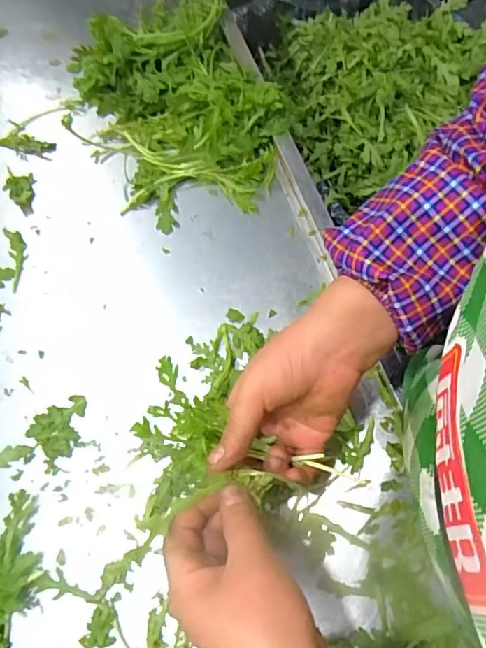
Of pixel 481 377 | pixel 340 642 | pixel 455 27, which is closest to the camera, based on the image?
pixel 481 377

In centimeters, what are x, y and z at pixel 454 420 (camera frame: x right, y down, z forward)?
(10.8, 4.9, 25.6)

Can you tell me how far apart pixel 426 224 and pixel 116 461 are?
32.8cm

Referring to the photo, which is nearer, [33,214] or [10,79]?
[33,214]

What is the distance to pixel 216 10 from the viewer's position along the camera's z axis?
0.61 meters

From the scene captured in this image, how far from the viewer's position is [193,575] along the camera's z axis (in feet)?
0.96

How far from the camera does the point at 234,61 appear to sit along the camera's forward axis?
60.2cm

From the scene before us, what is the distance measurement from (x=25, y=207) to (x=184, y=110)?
202mm

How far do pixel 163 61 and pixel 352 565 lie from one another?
54.7cm

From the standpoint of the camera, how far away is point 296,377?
32.7cm

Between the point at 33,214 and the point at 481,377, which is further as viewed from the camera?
the point at 33,214

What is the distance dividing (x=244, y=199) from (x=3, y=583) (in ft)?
1.31

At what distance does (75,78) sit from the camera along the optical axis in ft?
2.08

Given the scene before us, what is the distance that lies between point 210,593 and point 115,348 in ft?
0.92

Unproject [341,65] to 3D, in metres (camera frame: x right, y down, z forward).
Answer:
(0.147, -0.381, 0.754)

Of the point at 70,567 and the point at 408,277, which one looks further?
the point at 70,567

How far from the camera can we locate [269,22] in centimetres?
86.9

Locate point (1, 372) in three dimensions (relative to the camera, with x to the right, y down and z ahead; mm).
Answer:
(-226, 46, 521)

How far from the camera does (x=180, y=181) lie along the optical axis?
57.1 centimetres

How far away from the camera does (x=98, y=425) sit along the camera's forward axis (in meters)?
0.49

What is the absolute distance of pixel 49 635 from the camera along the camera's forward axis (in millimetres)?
428

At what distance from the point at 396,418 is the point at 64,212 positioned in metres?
0.41

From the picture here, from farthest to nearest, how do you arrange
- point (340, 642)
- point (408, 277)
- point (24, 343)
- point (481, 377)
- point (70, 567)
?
point (24, 343) > point (70, 567) > point (340, 642) > point (408, 277) > point (481, 377)
